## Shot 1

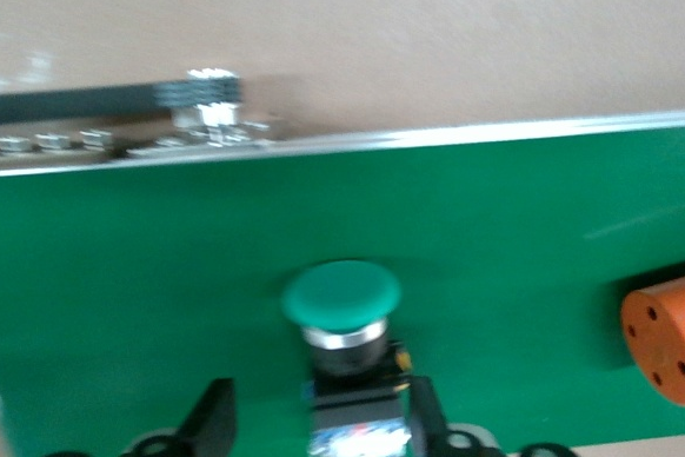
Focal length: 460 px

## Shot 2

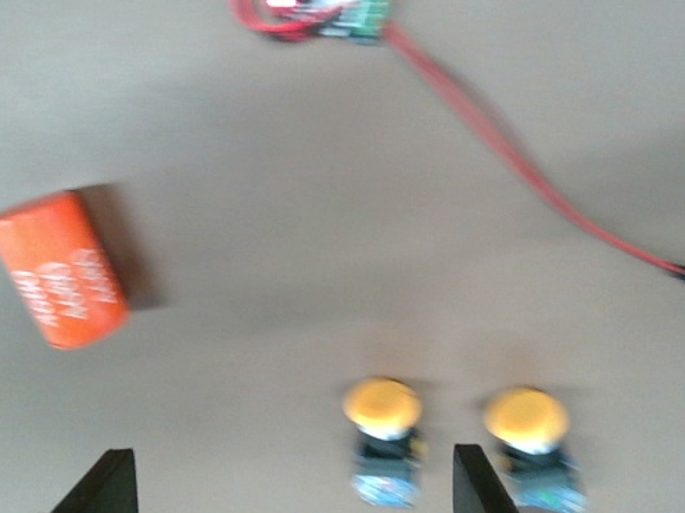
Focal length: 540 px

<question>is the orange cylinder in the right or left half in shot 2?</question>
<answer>left</answer>
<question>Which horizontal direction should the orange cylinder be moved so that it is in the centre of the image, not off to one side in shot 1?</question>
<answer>left</answer>
